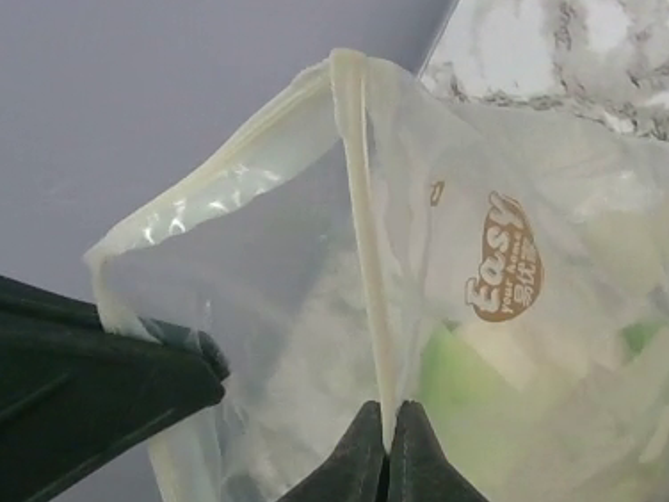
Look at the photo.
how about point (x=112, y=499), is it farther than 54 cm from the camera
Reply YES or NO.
YES
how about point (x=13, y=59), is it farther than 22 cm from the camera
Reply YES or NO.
YES
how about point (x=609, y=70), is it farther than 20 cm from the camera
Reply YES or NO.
YES
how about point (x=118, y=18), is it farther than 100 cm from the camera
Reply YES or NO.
NO
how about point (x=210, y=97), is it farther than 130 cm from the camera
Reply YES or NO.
NO
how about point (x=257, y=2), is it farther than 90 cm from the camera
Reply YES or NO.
NO
